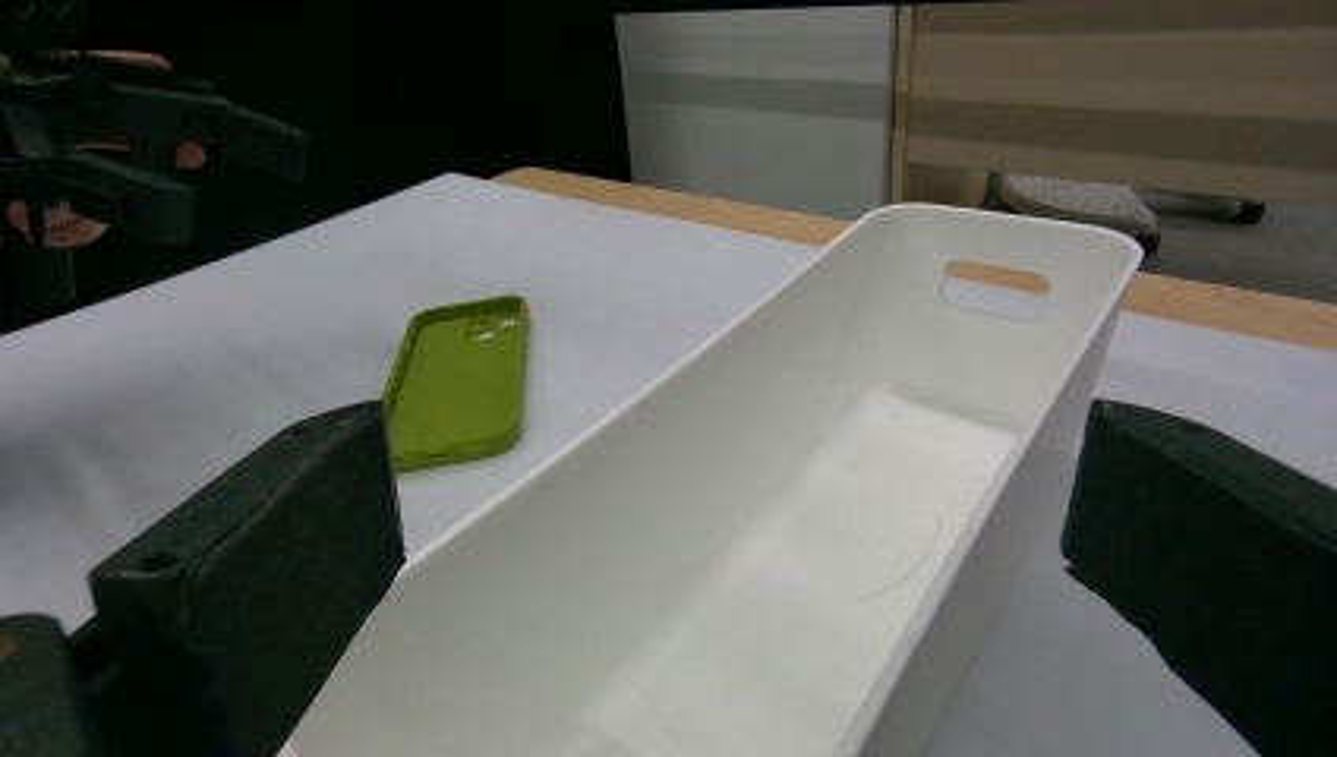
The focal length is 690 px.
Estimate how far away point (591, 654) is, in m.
0.21
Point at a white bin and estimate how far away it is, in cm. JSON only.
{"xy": [717, 591], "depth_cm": 24.5}
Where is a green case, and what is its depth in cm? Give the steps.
Location: (452, 399)
Endpoints: (382, 395), (525, 371)
Size in the image = √((525 - 382)² + (395 - 371)²) = 145 px
Real size ≈ 8.1 cm
Distance = focal length · real size / size in the image = 690 · 8.1 / 145 = 38.5 cm
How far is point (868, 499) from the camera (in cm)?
27.4
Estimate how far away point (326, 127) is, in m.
1.22
